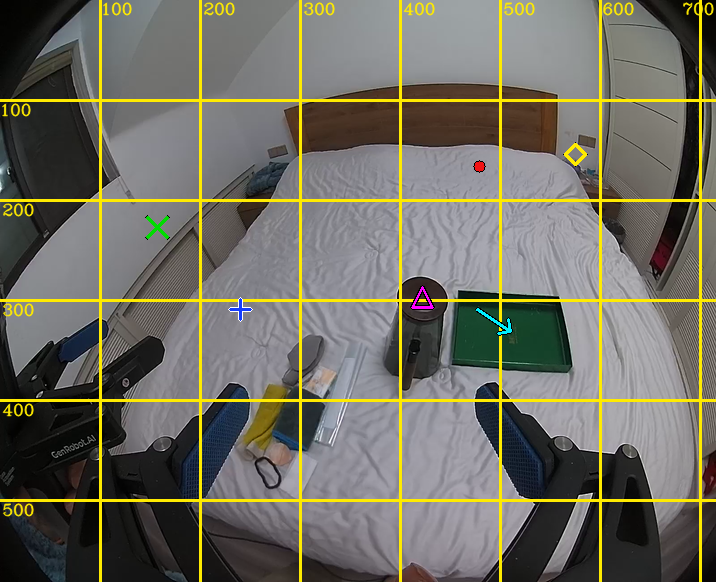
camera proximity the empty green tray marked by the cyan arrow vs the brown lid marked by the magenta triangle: brown lid
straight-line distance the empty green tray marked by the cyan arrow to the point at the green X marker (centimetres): 167.8
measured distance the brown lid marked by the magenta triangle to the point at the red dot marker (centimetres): 107.7
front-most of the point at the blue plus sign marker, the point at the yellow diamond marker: point at the blue plus sign marker
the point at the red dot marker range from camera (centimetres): 114.9
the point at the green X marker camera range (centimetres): 116.3
